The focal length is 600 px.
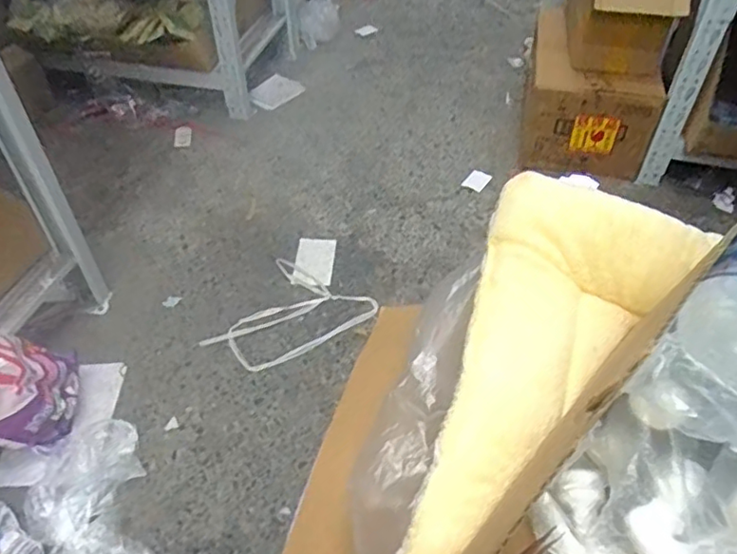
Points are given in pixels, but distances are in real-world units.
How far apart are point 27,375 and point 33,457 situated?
137 mm

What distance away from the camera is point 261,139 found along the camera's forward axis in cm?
148.9

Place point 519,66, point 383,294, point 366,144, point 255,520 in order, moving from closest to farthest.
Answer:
point 255,520
point 383,294
point 366,144
point 519,66

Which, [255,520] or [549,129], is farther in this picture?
[549,129]

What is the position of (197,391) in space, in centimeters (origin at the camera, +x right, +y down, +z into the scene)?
(-28.3, 18.8, 99.7)

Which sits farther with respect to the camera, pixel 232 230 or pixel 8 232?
pixel 232 230

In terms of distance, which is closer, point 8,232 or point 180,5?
point 8,232

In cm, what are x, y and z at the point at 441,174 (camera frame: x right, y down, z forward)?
(17.4, -24.5, 141.8)

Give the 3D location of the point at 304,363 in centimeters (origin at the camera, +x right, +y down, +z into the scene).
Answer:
(-11.0, 14.8, 103.3)

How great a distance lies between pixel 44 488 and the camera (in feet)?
2.80

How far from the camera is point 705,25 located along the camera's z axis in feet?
3.65

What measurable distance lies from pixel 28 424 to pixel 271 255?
1.717ft

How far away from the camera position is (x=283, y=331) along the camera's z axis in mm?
1079

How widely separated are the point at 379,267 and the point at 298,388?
0.31 meters

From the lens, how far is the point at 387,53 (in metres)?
1.87

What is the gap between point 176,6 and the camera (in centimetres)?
155.4

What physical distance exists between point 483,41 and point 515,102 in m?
0.41

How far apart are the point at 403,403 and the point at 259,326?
0.58 metres

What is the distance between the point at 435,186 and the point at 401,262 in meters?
0.27

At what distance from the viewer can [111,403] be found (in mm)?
969

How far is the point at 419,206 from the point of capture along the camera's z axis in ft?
4.32

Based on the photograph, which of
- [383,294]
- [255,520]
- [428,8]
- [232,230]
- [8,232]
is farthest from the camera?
[428,8]

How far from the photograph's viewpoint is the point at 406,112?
1.62 meters
